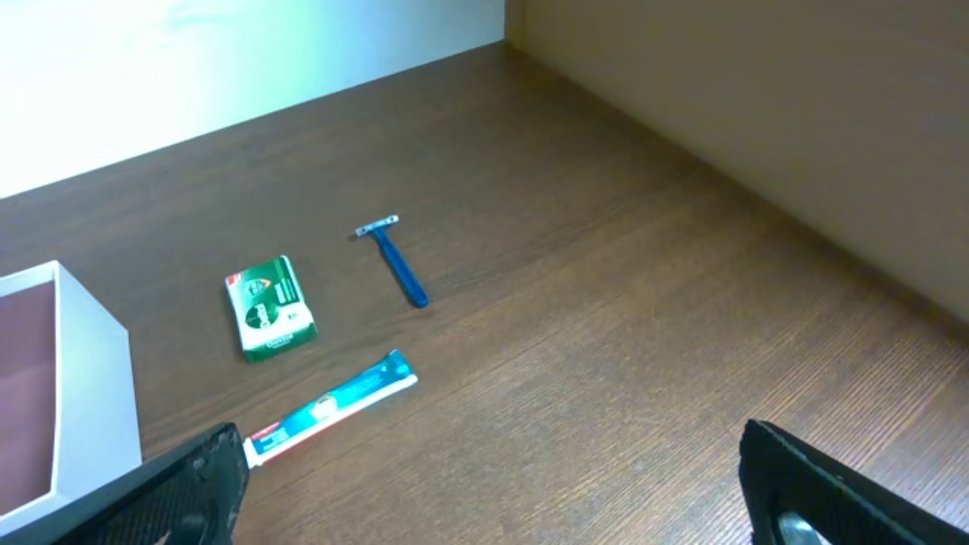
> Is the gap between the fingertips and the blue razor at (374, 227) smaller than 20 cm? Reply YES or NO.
NO.
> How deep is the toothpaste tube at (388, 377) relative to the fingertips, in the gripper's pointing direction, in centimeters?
24.3 cm.
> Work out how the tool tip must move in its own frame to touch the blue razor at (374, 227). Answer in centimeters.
Left: 11.0 cm; down: 9.6 cm; forward: 40.0 cm.
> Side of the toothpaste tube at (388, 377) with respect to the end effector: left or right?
Left.
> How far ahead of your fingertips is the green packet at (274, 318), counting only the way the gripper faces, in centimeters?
27.6 cm.
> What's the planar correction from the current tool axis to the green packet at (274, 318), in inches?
Left: 6.7 in; down: 5.2 in.
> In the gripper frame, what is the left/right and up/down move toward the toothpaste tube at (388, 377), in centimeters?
Left: 7.3 cm; down: 16.4 cm.
